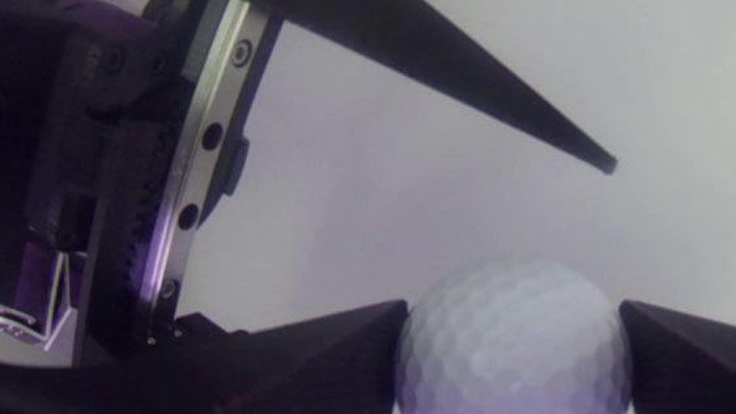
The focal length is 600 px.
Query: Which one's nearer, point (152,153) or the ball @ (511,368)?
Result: the ball @ (511,368)
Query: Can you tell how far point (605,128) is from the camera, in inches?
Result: 11.2 in
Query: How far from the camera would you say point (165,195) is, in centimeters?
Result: 13.4 cm
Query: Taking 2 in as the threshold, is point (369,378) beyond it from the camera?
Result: yes
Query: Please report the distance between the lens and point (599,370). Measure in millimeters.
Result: 104 mm
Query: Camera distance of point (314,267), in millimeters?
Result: 389 mm
